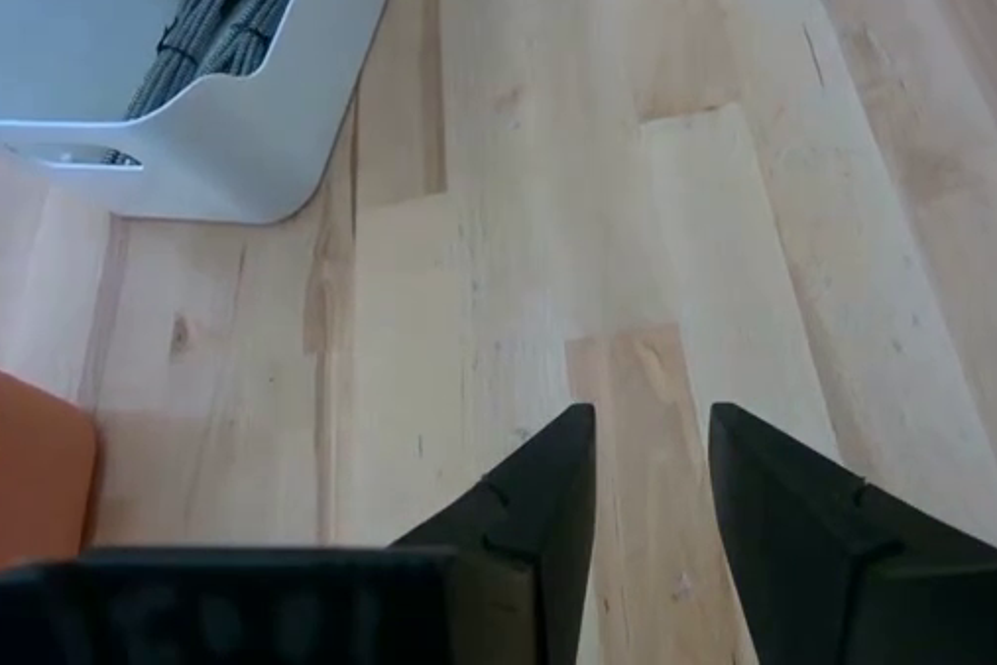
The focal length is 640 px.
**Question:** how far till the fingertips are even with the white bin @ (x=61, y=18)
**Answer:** It's 22.6 cm.

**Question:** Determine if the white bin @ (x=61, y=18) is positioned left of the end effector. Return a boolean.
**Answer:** true

